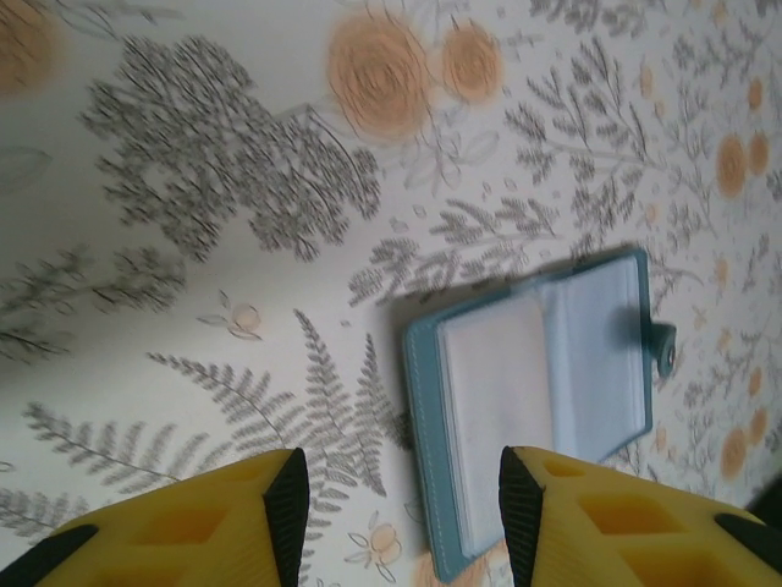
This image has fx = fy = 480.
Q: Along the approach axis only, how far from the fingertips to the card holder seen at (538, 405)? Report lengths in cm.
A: ~10 centimeters
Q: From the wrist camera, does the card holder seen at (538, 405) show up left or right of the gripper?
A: right
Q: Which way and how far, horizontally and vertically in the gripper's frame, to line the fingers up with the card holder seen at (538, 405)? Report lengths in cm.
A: right 6 centimeters, down 6 centimeters
